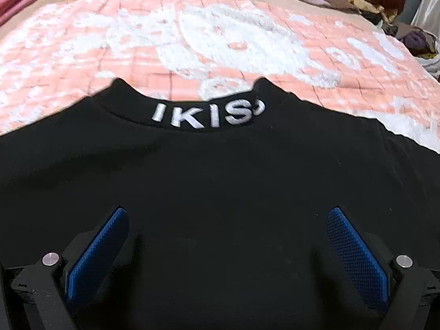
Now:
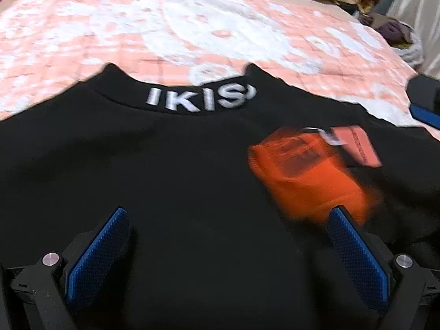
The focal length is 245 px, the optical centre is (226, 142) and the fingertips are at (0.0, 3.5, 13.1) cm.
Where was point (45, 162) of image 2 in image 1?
[50, 174]
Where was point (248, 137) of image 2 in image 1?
[254, 153]
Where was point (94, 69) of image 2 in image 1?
[104, 83]
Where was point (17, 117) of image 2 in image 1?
[28, 127]
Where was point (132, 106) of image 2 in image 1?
[136, 122]
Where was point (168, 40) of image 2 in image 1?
[181, 53]
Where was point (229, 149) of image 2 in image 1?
[235, 164]
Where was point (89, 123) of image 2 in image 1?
[93, 137]
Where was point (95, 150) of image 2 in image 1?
[98, 164]
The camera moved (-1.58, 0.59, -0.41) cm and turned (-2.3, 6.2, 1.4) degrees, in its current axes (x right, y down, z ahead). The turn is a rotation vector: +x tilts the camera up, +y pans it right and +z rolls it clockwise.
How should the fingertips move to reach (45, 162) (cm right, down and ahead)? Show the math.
Match in image 1: (50, 174)
Lens distortion: too large to triangulate
Depth ≈ 11.5 cm
Right of the camera ≈ -10.7 cm
Down from the camera ≈ 1.2 cm
From the fingertips = (right, down, depth) - fingertips = (-10.7, 1.2, 11.5) - (0.0, 3.5, 13.1) = (-10.7, -2.3, -1.6) cm
If I closed now, would that point be between the fingertips? no
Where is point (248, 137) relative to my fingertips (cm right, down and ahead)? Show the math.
Match in image 1: (254, 153)
Lens distortion: small
With the camera's turn undone = (254, 153) rotated by (2.3, -6.2, -1.4) degrees = (227, 143)
Shift in x = 227 - 248 = -21 px
Pixels from centre = 227 - 226 = 1 px
Depth = (focal length * move right - pixels from centre * move ahead) / shift = (245 * (-1.58) - 1 * (-0.41)) / (-21) = (-387.1 - (-0.41)) / (-21) = -386.69 / (-21) = 18.4 cm
Right of the camera = (x - centre x) * depth / focal length = (248 - 226) * 18.4 / 245 = 1.7 cm
Down from the camera = (y - centre y) * depth / focal length = (137 - 142) * 18.4 / 245 = -0.4 cm
From the fingertips = (right, down, depth) - fingertips = (1.7, -0.4, 18.4) - (0.0, 3.5, 13.1) = (1.7, -3.9, 5.3) cm
If I closed now, would that point be between the fingertips? no
